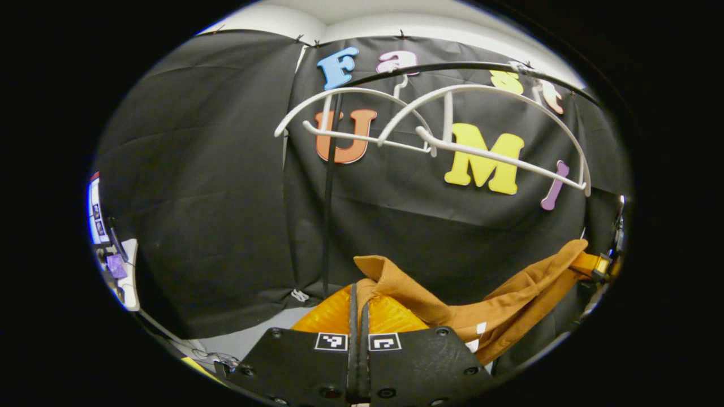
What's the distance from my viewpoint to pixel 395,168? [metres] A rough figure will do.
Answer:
The depth is 0.70 metres.
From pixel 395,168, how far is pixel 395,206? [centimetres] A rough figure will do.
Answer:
Close to 18 centimetres.
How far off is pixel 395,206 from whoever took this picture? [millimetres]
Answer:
Roughly 727 millimetres from the viewpoint.
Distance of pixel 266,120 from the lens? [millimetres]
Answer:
669 millimetres.
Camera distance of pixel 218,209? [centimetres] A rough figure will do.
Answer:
I'd estimate 61 centimetres.
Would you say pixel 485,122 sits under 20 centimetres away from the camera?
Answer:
No
